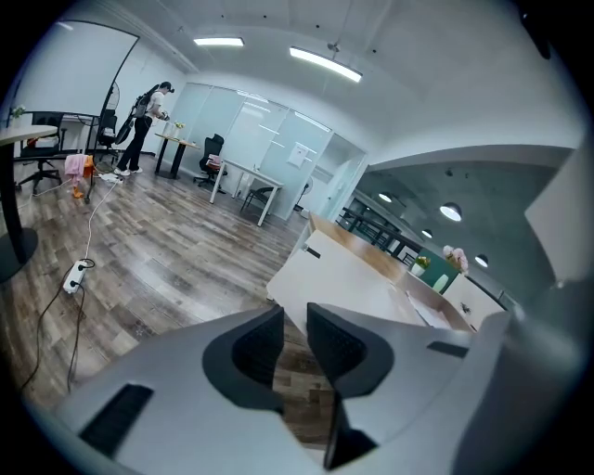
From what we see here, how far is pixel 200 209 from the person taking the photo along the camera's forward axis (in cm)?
174.9

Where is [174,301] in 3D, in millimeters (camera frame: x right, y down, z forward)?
(-726, 390, 629)

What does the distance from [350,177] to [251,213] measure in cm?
246.4

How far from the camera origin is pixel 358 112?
239.6cm

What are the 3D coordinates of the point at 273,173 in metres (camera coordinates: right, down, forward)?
(-0.520, -1.451, 3.001)

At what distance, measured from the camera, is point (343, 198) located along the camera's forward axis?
3162mm

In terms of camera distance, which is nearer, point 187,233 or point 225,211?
point 187,233

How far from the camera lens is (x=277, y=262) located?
1.615m

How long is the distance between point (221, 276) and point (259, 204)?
253.0 cm

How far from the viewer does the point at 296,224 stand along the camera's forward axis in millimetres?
3496

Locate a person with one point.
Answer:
[147, 125]

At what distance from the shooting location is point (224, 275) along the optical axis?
104.6 cm

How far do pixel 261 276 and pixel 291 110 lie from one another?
11.304ft

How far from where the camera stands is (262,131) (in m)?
2.681

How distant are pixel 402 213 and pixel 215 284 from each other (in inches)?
238.77

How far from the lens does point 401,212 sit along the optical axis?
4.583 metres

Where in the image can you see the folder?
(429,310)

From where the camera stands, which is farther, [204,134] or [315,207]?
[315,207]

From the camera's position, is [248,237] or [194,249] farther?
[248,237]
